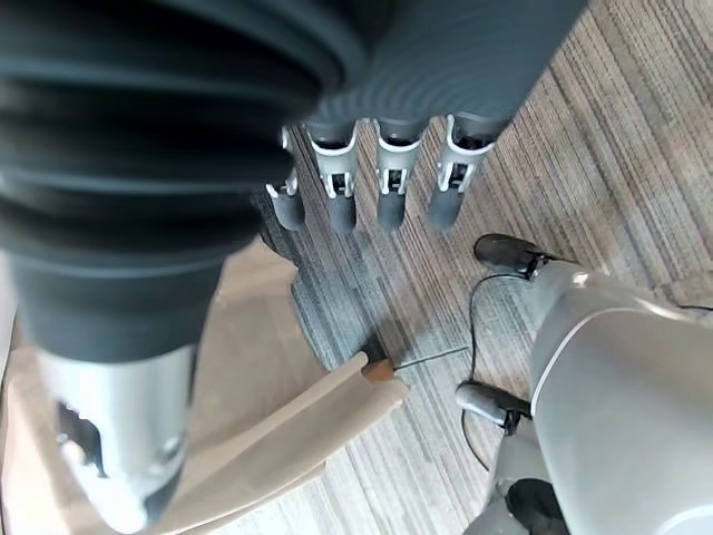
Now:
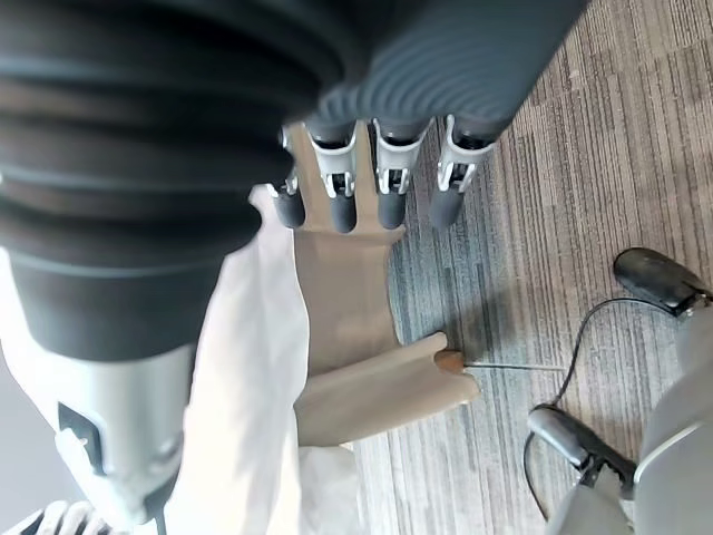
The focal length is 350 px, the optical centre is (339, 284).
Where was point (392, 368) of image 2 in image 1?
[323, 394]
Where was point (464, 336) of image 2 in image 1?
[385, 343]
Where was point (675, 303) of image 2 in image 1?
[525, 269]
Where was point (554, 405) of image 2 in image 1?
[471, 379]
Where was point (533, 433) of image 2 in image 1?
[463, 409]
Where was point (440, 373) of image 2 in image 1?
[371, 385]
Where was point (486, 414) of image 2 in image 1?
[423, 406]
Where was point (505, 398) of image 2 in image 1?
[434, 387]
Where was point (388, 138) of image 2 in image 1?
on the gripper
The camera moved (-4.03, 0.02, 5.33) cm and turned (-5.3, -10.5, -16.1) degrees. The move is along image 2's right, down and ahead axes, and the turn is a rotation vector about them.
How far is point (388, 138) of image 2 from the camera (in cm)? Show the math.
Match in image 1: it moves with the camera, so can't triangulate
Depth ≈ 13.0 cm
